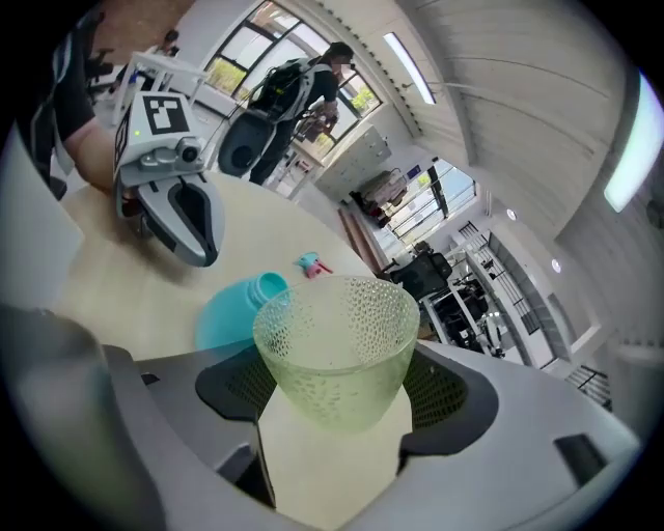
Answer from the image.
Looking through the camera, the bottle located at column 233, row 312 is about 0.10 meters away.
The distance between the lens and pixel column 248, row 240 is 0.27 meters.
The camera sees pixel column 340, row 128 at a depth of 3.05 meters.
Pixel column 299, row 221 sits 0.45 meters from the camera.
